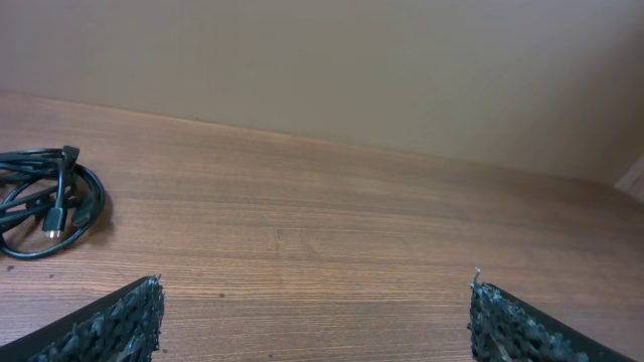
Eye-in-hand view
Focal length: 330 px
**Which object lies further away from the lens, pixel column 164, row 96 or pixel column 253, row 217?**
pixel column 164, row 96

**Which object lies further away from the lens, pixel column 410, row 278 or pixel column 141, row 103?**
pixel column 141, row 103

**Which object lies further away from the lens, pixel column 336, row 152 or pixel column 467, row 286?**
pixel column 336, row 152

